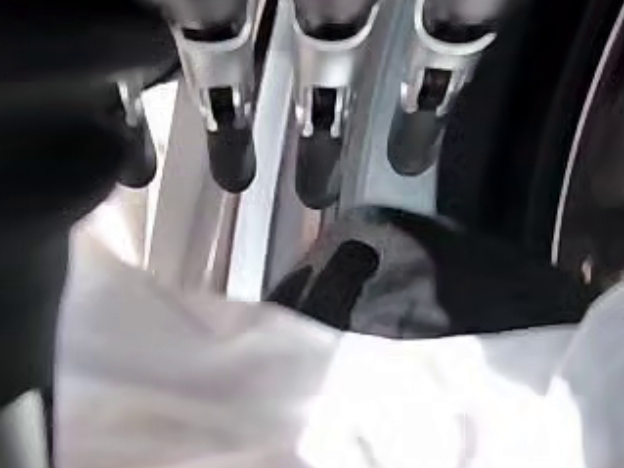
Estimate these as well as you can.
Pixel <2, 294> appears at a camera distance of 6 cm.
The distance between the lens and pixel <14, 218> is 6 cm.
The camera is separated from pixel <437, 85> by 14 cm.
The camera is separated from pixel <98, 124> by 6 cm.
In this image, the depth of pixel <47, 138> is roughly 6 cm.
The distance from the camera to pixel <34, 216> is 6 cm.
